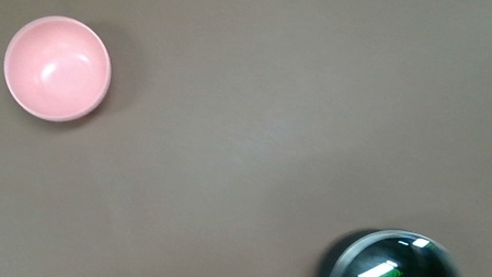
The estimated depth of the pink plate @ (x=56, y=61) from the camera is 24 in.
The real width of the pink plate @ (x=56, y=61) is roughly 6 in.
